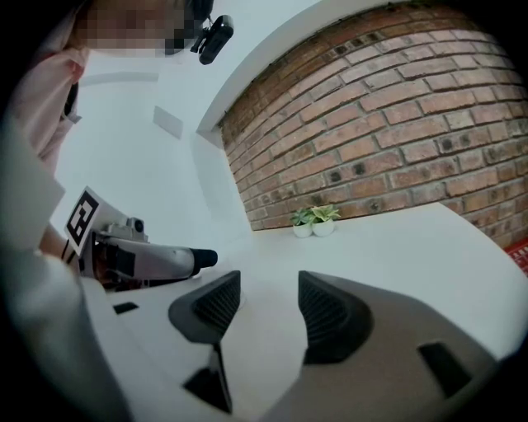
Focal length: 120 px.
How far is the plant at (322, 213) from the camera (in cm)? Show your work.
Actual size ≈ 6.5 cm
Endpoints: (312, 215), (337, 211)
Apparent size = √((337 − 312)² + (215 − 211)²) = 25 px
Distance from the camera = focal length × actual size / apparent size = 120 × 6.5 / 25 = 31.2 cm
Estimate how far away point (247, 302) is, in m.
0.186
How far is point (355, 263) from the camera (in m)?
0.181
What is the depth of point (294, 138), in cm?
41.6
